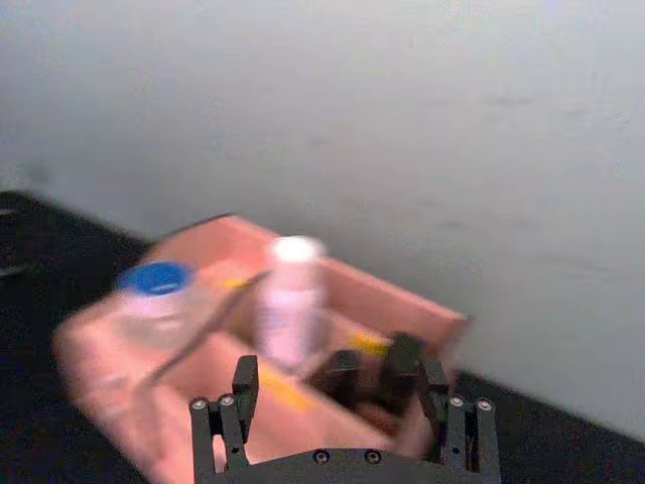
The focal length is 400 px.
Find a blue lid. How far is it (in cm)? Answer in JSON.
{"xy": [159, 277], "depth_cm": 30.3}
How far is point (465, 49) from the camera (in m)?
0.333
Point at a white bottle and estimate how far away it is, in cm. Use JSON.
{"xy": [292, 292], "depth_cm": 27.5}
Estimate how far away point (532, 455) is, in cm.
35.9
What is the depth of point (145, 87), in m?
0.535
